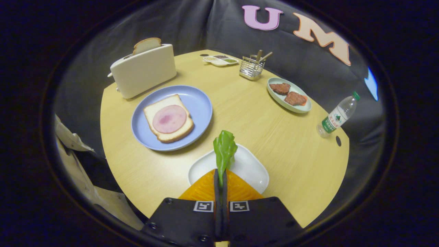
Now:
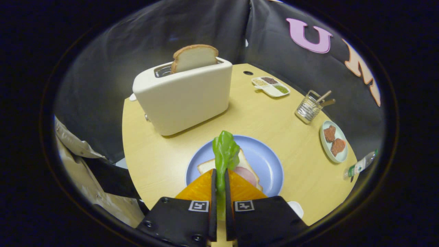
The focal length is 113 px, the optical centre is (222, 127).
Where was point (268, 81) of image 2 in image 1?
[219, 57]
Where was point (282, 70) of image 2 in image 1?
[238, 49]
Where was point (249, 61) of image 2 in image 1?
[209, 48]
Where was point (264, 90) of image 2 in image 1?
[212, 62]
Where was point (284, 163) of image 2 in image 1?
[221, 106]
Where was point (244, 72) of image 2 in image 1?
[201, 54]
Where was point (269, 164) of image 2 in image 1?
[201, 104]
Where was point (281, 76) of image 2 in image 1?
[236, 54]
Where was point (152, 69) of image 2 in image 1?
[124, 58]
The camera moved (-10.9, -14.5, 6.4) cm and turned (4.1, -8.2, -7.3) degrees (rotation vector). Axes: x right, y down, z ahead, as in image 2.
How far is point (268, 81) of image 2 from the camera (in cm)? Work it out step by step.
Same point in image 1: (219, 57)
Lens distortion: too large to triangulate
Estimated depth ≈ 46.2 cm
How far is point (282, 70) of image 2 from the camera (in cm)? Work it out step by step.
Same point in image 1: (238, 49)
Lens distortion: too large to triangulate
Estimated depth ≈ 56.3 cm
